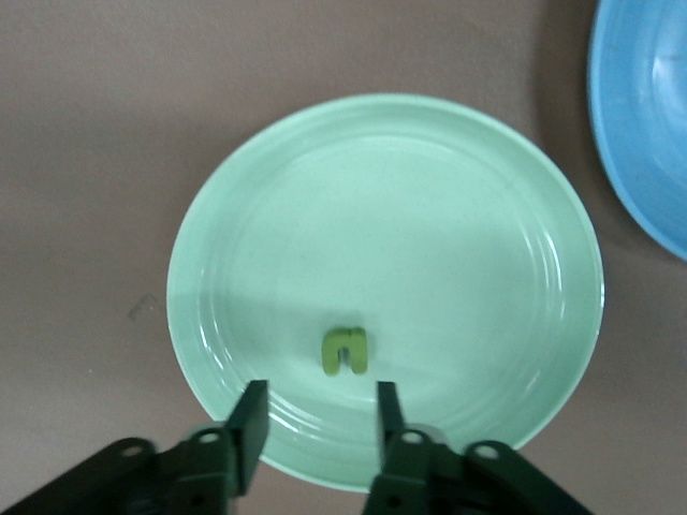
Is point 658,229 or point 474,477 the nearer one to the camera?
point 474,477

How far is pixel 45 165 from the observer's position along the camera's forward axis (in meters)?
0.196

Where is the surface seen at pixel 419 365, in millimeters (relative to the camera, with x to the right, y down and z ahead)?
(39, 56, 223)

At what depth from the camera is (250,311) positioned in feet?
0.699

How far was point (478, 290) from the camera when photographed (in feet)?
0.685

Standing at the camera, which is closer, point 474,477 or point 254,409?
point 474,477

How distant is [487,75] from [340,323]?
0.444ft

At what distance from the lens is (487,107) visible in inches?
7.30

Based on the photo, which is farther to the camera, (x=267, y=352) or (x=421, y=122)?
(x=267, y=352)

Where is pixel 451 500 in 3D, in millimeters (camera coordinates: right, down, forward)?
(27, 61, 105)

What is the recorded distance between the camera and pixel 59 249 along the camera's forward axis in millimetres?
209

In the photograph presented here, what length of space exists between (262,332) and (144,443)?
4.19 inches

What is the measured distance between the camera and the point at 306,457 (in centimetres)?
22.6

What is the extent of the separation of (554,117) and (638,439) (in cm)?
19.4

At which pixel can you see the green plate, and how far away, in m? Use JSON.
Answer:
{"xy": [429, 192], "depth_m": 0.193}

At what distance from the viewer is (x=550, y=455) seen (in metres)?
0.246

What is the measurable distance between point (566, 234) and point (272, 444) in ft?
0.588

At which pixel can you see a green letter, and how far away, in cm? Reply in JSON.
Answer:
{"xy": [344, 338], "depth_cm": 20.9}

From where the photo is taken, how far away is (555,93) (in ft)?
0.601
